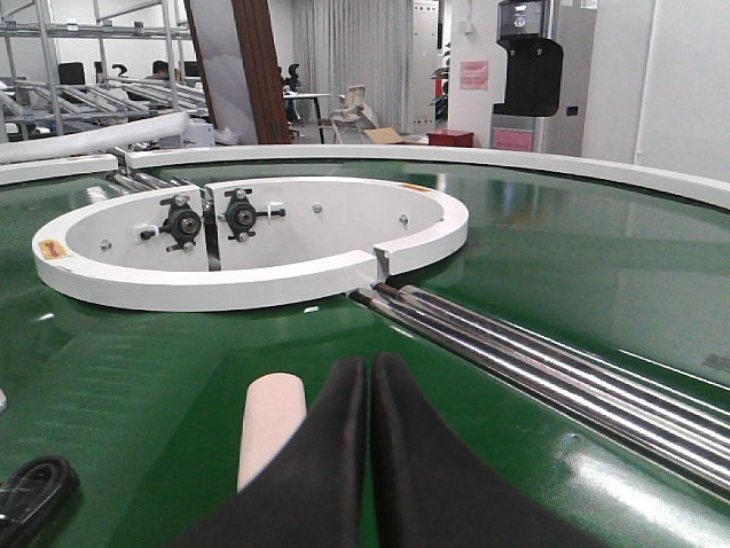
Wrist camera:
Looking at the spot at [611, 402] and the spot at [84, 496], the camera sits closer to the spot at [84, 496].
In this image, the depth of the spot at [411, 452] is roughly 80 mm.
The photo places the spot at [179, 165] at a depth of 1559 mm.
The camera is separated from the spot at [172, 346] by 552 mm.
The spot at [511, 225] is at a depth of 965 mm.
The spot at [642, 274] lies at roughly 731 mm from the camera.
